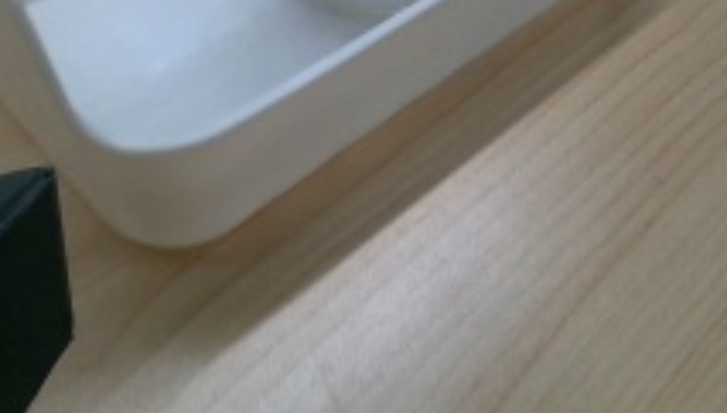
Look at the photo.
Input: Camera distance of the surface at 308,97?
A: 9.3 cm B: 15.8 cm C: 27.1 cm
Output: B
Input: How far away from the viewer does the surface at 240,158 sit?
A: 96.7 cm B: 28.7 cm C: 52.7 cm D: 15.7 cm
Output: D
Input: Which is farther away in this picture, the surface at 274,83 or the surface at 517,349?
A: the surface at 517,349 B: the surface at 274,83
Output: B
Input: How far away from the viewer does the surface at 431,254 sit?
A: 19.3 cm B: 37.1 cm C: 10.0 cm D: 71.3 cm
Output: A
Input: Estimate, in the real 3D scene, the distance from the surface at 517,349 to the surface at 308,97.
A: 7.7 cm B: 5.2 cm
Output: A
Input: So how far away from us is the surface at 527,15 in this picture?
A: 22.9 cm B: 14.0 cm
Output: A
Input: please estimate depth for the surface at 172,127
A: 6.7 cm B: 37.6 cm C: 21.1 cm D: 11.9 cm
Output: C
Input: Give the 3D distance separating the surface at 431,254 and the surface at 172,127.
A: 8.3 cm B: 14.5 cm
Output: A
